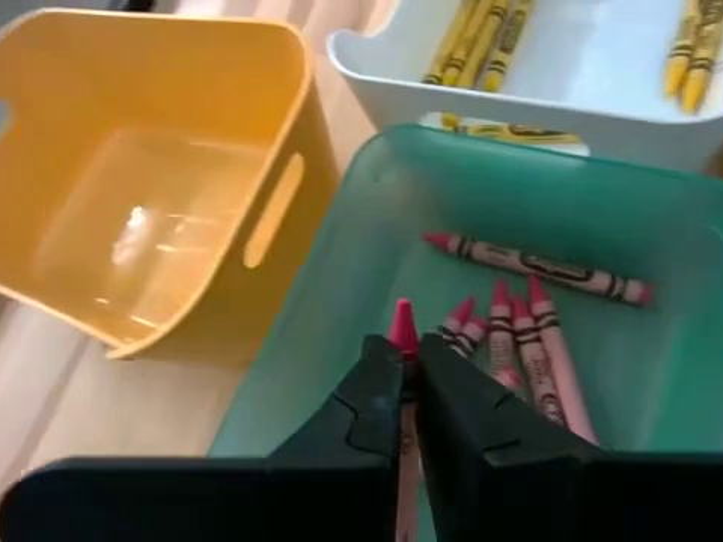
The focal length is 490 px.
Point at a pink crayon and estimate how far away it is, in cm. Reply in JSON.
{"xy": [594, 280], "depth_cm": 19.8}
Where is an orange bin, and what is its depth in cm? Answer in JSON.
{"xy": [109, 181], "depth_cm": 30.2}
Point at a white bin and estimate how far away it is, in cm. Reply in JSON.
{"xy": [585, 82], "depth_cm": 23.8}
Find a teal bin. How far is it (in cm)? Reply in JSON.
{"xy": [671, 228], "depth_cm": 16.3}
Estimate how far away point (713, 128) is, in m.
0.133
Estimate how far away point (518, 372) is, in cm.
19.2
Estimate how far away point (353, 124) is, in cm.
27.0
